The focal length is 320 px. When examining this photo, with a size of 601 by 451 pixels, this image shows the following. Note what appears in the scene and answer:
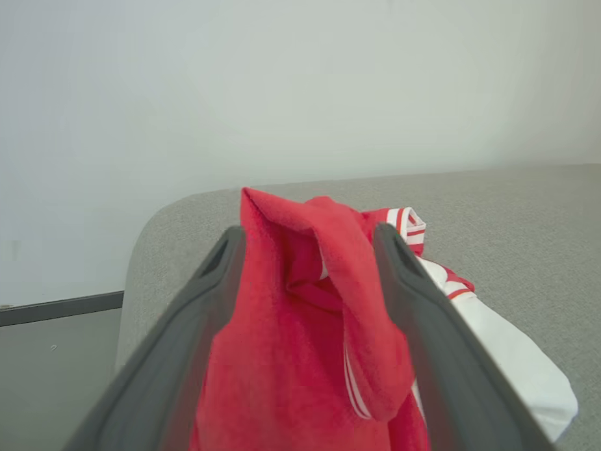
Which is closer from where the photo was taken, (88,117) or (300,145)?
(88,117)

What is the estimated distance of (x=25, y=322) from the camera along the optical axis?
0.573 m

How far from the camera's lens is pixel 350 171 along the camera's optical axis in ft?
1.938

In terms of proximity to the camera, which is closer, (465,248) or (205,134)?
(465,248)

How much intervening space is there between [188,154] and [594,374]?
532mm

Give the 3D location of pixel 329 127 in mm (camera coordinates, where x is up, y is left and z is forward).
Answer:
(156, -46, 521)

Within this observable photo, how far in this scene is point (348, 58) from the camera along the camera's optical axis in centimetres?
45.2

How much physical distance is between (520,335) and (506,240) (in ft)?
0.713

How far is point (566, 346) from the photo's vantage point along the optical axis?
11.04 inches

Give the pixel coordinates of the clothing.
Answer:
(292, 354)

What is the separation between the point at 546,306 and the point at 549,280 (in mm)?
45

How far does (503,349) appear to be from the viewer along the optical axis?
200 millimetres

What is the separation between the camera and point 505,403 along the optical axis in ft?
0.184

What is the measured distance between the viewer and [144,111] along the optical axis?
44.2 centimetres

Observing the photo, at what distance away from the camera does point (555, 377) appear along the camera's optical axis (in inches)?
7.27

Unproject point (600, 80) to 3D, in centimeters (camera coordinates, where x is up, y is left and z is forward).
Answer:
(25.9, -53.4, 56.7)

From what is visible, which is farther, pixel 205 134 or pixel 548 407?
pixel 205 134

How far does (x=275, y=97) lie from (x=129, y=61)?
194 millimetres
